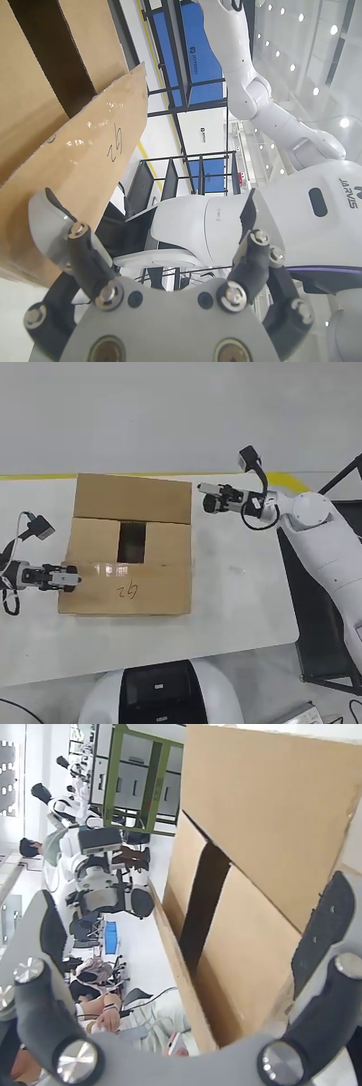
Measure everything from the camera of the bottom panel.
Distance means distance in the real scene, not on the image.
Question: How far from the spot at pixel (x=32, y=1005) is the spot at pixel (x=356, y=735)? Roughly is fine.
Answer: About 401 millimeters

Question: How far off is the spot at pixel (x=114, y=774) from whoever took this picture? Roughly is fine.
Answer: About 1693 millimeters

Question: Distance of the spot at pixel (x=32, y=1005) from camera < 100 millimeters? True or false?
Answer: True

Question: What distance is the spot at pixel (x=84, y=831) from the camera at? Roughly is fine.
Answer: About 406 millimeters

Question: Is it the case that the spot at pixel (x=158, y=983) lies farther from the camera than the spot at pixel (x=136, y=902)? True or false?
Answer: True

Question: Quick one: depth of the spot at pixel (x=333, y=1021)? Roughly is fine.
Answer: About 67 millimeters

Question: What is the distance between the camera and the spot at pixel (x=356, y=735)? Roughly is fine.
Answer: About 288 millimeters

